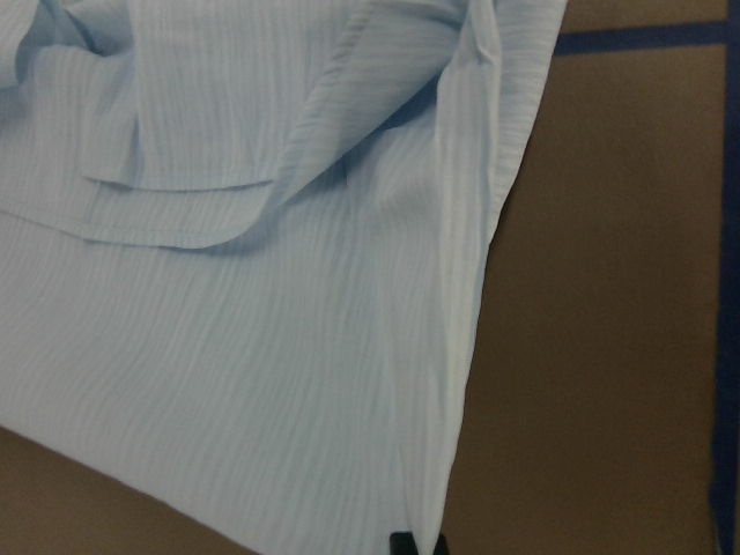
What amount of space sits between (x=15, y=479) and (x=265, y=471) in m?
0.164

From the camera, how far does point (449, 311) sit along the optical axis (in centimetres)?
19.6

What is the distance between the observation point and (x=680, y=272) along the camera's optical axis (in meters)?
0.216

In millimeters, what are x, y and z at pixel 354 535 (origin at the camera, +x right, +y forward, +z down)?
(-7, 218, 106)

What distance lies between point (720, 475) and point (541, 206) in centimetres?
12.8

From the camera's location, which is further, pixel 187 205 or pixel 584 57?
pixel 187 205

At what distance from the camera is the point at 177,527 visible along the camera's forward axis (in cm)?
27.0

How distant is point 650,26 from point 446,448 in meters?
0.192

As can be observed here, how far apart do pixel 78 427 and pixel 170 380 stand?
0.196 feet

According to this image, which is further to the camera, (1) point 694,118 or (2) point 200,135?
(2) point 200,135

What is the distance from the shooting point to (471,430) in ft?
0.771

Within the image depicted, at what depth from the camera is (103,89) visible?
0.287 m

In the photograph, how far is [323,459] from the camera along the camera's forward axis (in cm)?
23.7

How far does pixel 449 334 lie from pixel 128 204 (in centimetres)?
19.1

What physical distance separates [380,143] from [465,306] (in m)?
0.090

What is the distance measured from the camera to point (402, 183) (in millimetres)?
226

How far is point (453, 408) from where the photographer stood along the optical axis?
17.9 cm

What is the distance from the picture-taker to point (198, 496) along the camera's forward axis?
254mm

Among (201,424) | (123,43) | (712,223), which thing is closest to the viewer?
(712,223)

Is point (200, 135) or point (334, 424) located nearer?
point (334, 424)

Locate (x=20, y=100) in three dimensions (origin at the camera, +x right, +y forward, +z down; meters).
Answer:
(-0.200, 0.304, -0.100)

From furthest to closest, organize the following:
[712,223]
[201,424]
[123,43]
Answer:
[123,43]
[201,424]
[712,223]

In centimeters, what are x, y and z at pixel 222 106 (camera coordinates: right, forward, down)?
(-7.3, 26.3, -8.3)
